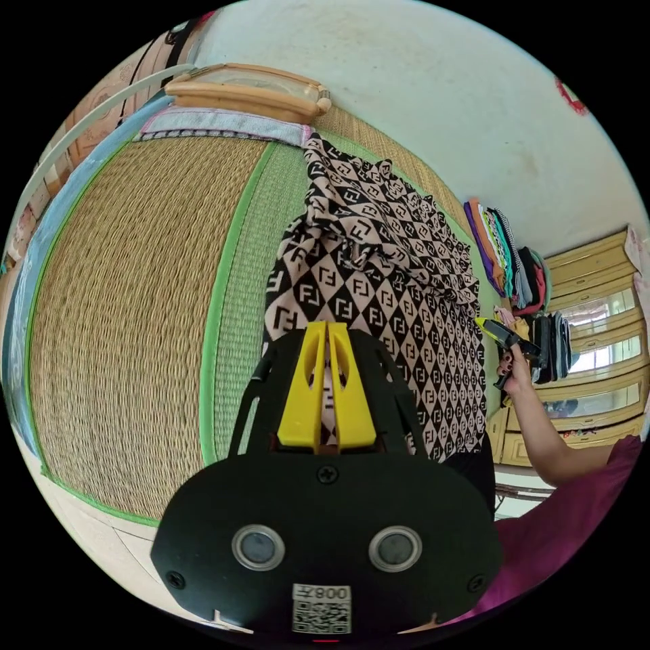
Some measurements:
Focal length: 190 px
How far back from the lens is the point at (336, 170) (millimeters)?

The camera is 271 mm from the point at (336, 170).

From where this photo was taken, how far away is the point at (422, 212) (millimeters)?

It's roughly 414 mm from the lens.

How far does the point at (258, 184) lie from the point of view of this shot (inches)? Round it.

Approximately 9 in.

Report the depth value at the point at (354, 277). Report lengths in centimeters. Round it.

The point at (354, 277) sits about 26 cm away.

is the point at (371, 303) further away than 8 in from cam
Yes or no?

yes

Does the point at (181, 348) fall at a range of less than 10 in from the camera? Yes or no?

yes

